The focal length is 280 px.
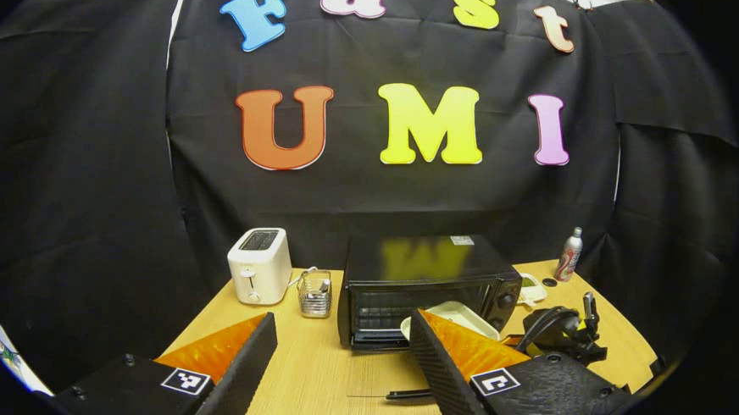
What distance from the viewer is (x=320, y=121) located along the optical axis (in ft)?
2.548

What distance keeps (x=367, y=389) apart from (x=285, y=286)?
1.264 ft

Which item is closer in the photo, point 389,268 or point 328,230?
point 389,268

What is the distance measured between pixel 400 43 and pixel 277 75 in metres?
0.414

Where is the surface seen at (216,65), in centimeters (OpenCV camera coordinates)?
(-50.0, -54.0, 67.7)

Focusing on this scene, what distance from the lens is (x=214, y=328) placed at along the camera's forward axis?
48.0 cm

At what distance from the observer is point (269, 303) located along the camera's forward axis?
0.602 meters

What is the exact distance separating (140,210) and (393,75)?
0.916 m

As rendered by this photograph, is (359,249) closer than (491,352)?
No

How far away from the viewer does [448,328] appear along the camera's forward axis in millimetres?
123

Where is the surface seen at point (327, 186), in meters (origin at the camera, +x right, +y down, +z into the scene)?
(-0.129, -0.073, 0.827)

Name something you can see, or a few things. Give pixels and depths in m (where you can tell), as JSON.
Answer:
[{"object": "small wire basket", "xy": [315, 295]}, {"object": "electric oven", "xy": [430, 287], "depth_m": 0.421}, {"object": "bottle", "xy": [569, 254], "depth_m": 0.619}, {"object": "white dish", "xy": [454, 314], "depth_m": 0.454}, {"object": "toaster", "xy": [259, 264], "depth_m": 0.566}]

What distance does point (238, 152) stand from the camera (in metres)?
0.771

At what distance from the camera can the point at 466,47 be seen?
738mm

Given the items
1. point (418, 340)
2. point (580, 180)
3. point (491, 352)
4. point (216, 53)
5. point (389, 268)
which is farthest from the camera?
point (580, 180)

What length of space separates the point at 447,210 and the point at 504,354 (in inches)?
31.16

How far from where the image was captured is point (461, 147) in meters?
0.828

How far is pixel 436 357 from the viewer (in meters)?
0.100
